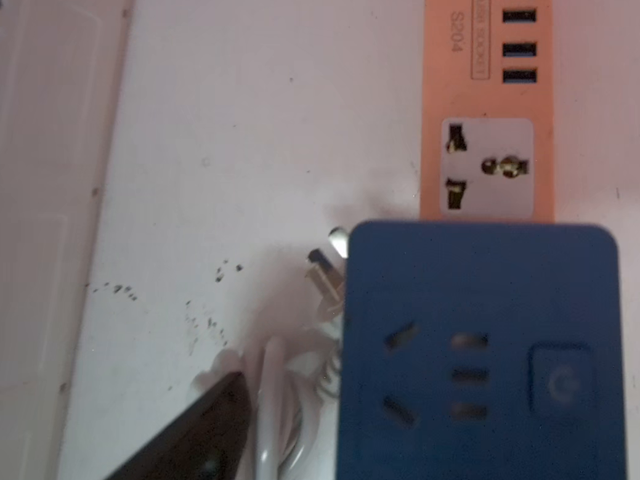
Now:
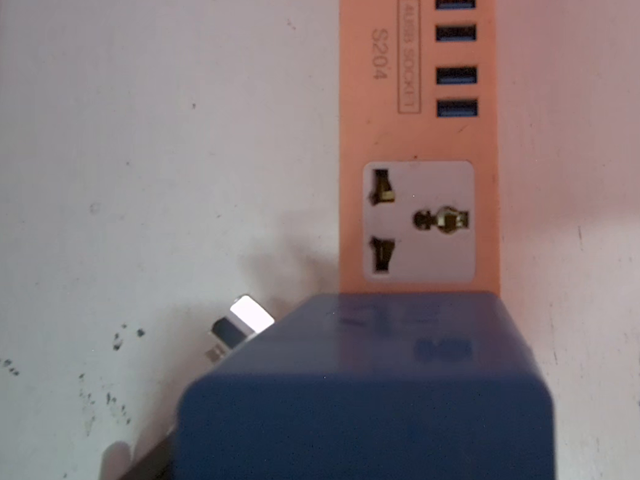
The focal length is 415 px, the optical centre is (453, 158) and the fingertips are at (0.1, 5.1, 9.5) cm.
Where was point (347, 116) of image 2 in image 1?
[432, 78]
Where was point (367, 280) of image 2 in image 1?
[443, 213]
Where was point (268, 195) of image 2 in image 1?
[350, 156]
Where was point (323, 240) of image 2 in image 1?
[396, 194]
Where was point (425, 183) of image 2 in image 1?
[493, 136]
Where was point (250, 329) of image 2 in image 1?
[338, 258]
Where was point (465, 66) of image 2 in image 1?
[527, 42]
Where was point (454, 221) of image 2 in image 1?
[516, 168]
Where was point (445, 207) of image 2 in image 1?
[508, 156]
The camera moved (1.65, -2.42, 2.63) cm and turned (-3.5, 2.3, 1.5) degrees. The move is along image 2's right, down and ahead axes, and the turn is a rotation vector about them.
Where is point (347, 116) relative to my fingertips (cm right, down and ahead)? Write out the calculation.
In image 1: (432, 78)
Lens distortion: small
Corrected for the turn = (432, 78) rotated by (3.5, -2.3, -1.5) degrees = (412, 52)
Parallax in x = 412 − 347 = 65 px
Pixels from centre = 412 − 453 = -41 px
Depth = (focal length × move right − pixels from centre × move ahead) ÷ parallax = (415 × 1.65 − (-41) × 2.63) ÷ 65 = (684.75 − (-107.83)) ÷ 65 = 792.58 ÷ 65 = 12.2 cm
Right of the camera = (x − centre x) × depth ÷ focal length = (347 − 453) × 12.2 ÷ 415 = -3.1 cm
Down from the camera = (y − centre y) × depth ÷ focal length = (116 − 158) × 12.2 ÷ 415 = -1.2 cm
Offset = (right, down, depth) − fingertips = (-3.1, -1.2, 12.2) − (0.1, 5.1, 9.5) = (-3.2, -6.3, 2.7) cm
Is that point where the fingertips would close? no
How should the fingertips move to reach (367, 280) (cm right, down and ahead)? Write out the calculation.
In image 1: (443, 213)
Lens distortion: small
Corrected for the turn = (443, 213) rotated by (3.5, -2.3, -1.5) degrees = (428, 188)
Parallax in y = 188 − 280 = -92 px
Pixels from centre = 188 − 158 = 30 px
Depth = (focal length × move down − pixels from centre × move ahead) ÷ parallax = (415 × (-2.42) − 30 × 2.63) ÷ (-92) = (-1004.3 − 78.9) ÷ (-92) = -1083.2 ÷ (-92) = 11.8 cm
Right of the camera ≈ -2.4 cm
Down from the camera ≈ 3.2 cm
Offset = (right, down, depth) − fingertips = (-2.4, 3.2, 11.8) − (0.1, 5.1, 9.5) = (-2.5, -1.9, 2.3) cm
Is that point where the fingertips would close? no
